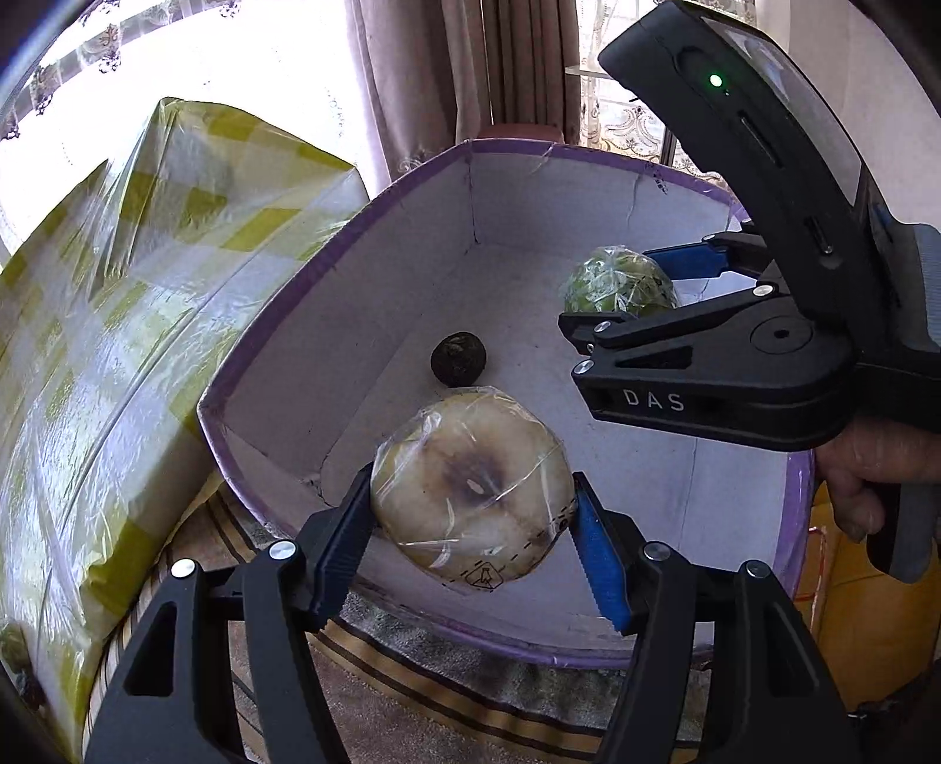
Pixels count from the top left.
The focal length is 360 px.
Which way across the photo must the yellow checked plastic cloth seen at <177, 282> be dragged so that it reaches the dark brown fruit seen at <459, 359>? Answer right or left.
Answer:
right
Robot gripper fingers open to 5 centimeters: is the dark brown fruit seen at <459, 359> narrow enough to fit between them?
Answer:
Yes
